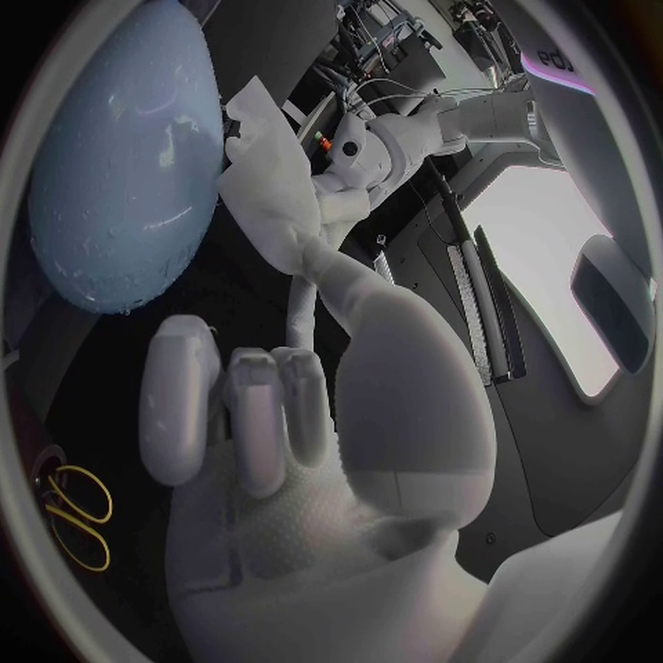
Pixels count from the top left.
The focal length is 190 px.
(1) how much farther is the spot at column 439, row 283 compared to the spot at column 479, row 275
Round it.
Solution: Approximately 137 centimeters
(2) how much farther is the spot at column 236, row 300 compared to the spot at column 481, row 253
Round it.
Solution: Approximately 35 centimeters
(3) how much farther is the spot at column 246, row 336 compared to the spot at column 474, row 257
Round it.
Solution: Approximately 29 centimeters
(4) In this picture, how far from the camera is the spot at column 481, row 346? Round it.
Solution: Approximately 40 centimeters
